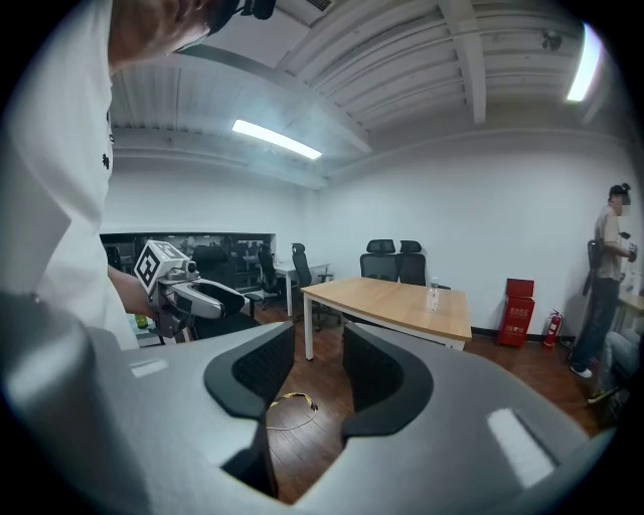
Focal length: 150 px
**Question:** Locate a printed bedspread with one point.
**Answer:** I can't see the printed bedspread here.

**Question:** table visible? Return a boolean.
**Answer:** True

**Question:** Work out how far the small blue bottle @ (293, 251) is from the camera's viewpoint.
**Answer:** I can't spot any small blue bottle.

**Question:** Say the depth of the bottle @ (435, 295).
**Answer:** 74.7 centimetres from the camera.

